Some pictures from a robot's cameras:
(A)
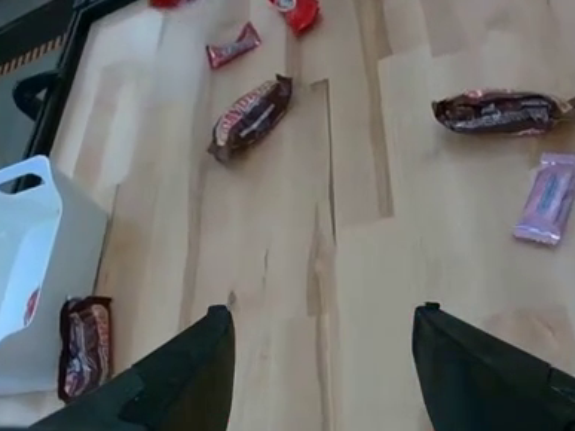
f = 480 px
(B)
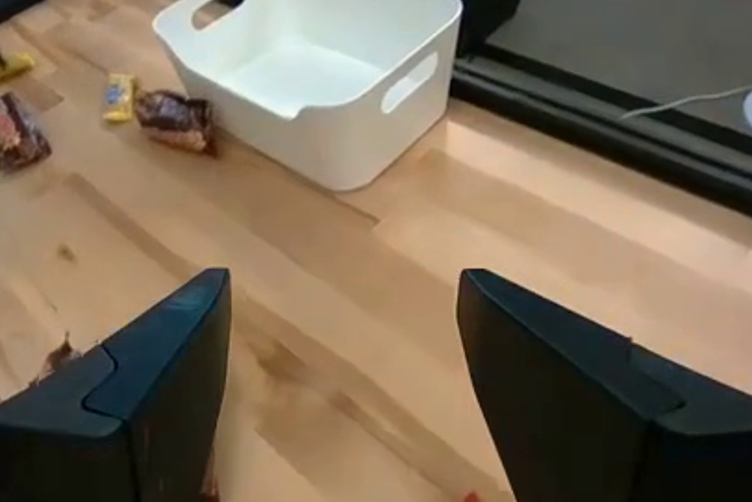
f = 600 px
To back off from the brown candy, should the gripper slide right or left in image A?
left
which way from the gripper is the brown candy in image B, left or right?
left
